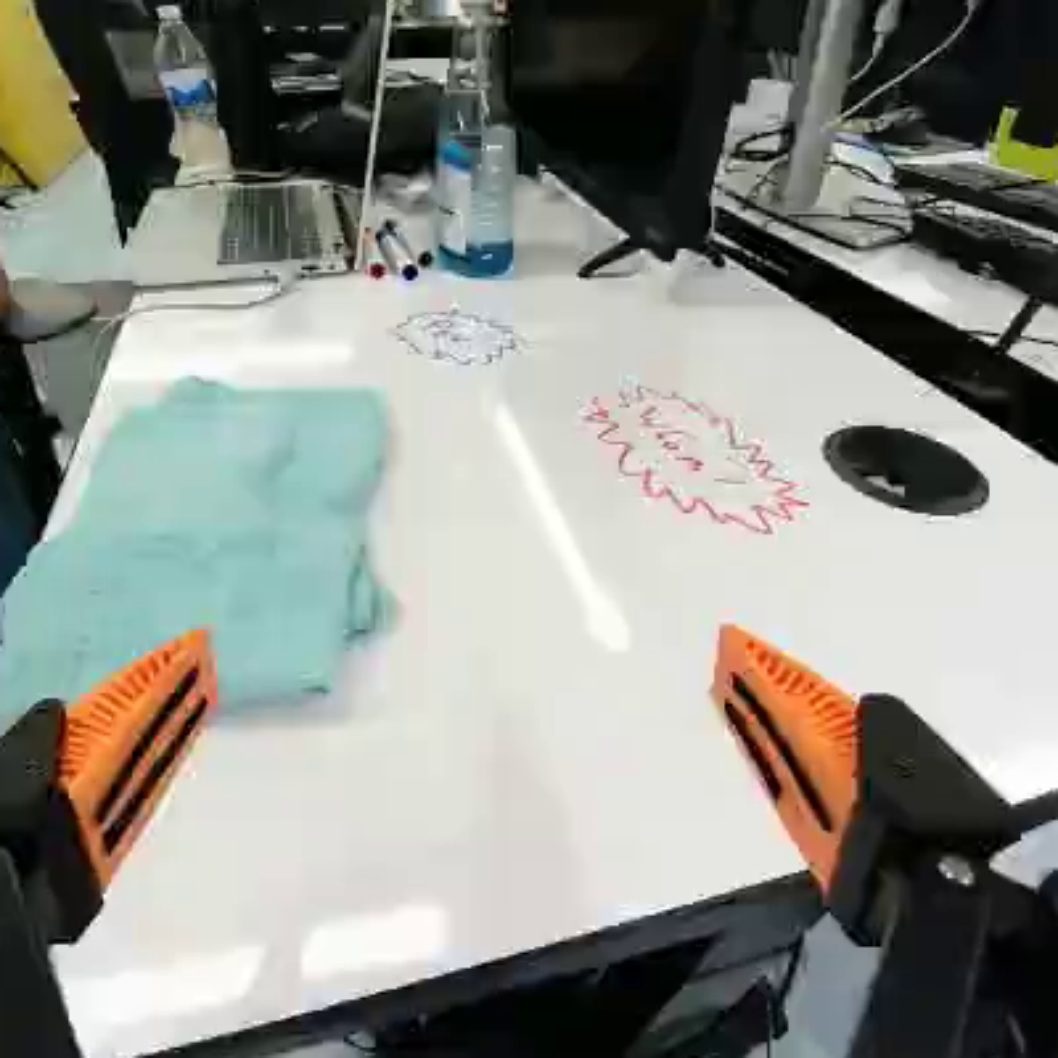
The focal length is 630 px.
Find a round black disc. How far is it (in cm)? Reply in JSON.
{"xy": [908, 466], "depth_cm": 38.4}
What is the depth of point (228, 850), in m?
0.214
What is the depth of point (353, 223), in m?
0.719
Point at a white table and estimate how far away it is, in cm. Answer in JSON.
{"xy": [482, 826], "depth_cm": 22.3}
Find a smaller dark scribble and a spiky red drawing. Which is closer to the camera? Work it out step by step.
Smaller dark scribble: pixel (461, 334), depth ≈ 52.8 cm
Spiky red drawing: pixel (694, 456), depth ≈ 39.6 cm
Depths: 39.6 < 52.8
Closer: spiky red drawing
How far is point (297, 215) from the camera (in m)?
0.736
